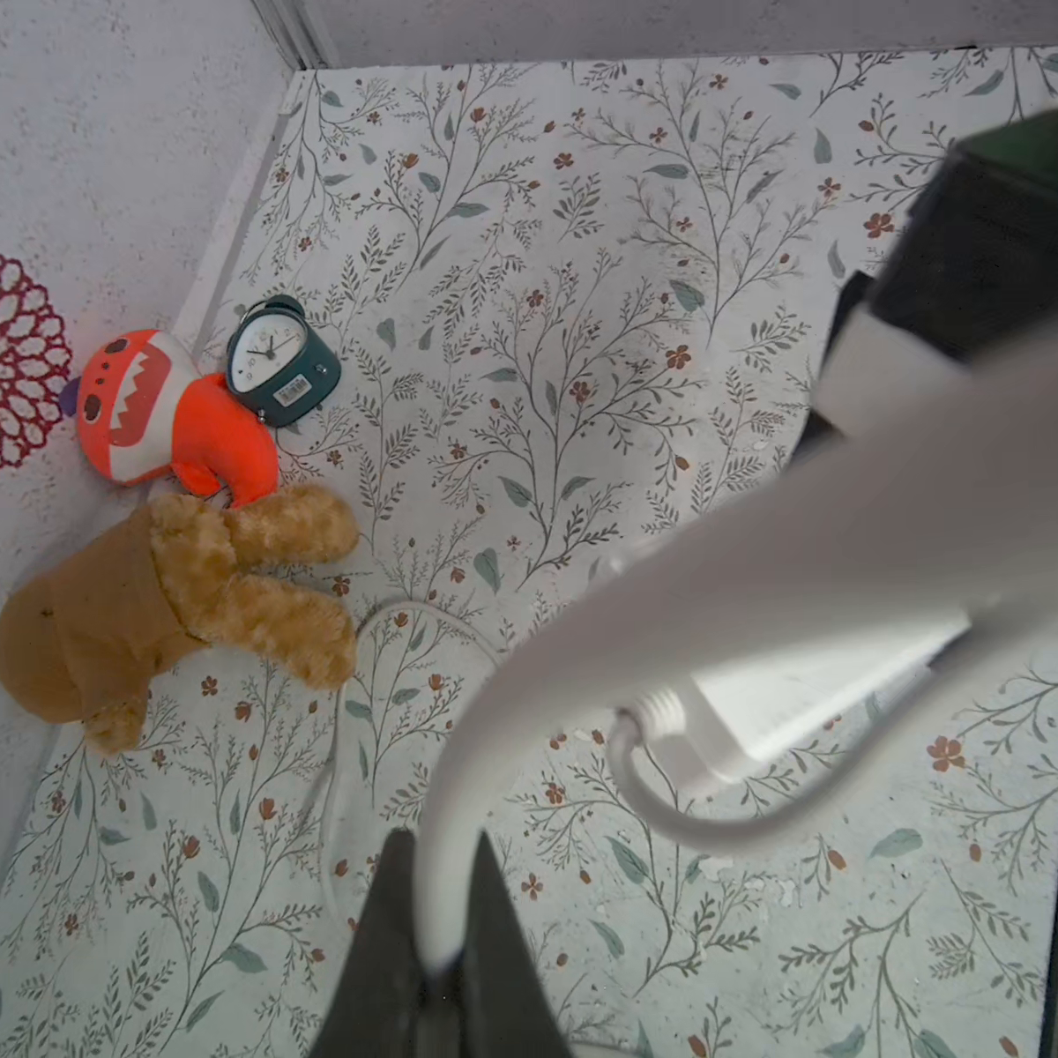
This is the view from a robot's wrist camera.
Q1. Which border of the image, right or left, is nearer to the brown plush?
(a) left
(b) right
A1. a

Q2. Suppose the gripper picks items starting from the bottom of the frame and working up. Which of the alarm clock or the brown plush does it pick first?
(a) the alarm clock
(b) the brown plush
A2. b

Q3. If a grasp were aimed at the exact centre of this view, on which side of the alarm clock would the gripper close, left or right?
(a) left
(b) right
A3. b

